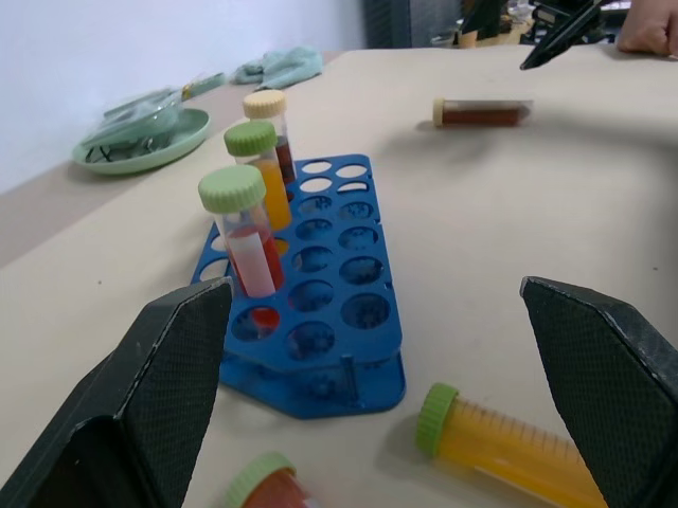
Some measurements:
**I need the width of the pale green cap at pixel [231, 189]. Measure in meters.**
0.032 m

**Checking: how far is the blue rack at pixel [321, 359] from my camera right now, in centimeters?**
20.4 cm

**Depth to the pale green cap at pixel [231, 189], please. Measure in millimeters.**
209 mm

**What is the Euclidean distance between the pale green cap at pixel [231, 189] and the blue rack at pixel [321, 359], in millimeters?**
95 mm

